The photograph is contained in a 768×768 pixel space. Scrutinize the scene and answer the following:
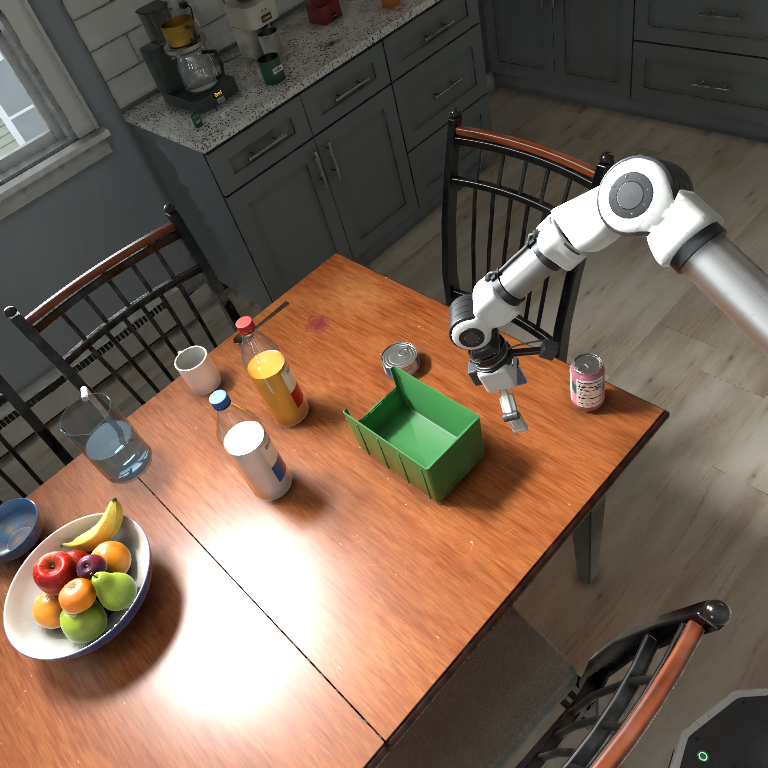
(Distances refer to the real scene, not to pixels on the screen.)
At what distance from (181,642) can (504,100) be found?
11.362 ft

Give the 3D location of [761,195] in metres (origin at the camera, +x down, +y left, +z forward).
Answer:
(-0.783, -1.569, 2.800)

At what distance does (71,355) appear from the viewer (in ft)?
5.554

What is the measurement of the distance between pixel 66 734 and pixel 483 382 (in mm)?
941

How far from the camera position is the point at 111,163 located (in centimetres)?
259.3

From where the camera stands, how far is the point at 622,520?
200.4 cm

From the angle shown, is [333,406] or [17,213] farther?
[17,213]

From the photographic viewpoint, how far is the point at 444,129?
299.2 centimetres

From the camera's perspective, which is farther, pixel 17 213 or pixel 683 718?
pixel 17 213

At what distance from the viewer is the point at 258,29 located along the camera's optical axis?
2.529 metres

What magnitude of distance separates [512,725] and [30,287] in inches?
90.55

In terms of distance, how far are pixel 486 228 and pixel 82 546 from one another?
2.287 metres

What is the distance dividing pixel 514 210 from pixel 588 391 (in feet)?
6.536

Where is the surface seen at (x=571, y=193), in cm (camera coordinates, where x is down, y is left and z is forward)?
(-87.7, -86.3, 310.0)

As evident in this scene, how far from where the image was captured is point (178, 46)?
7.387 feet

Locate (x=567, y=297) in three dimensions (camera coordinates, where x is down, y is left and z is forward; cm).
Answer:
(-21.4, -45.4, 166.7)

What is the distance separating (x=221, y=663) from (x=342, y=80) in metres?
2.089

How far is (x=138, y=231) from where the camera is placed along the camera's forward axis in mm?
2788

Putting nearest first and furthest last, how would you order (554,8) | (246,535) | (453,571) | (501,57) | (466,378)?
(453,571), (246,535), (466,378), (554,8), (501,57)

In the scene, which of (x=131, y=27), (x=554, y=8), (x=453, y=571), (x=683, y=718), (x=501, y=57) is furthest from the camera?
(x=501, y=57)

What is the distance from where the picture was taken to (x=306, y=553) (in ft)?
4.248

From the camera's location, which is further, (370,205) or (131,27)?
(370,205)

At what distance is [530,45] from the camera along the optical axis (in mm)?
3526
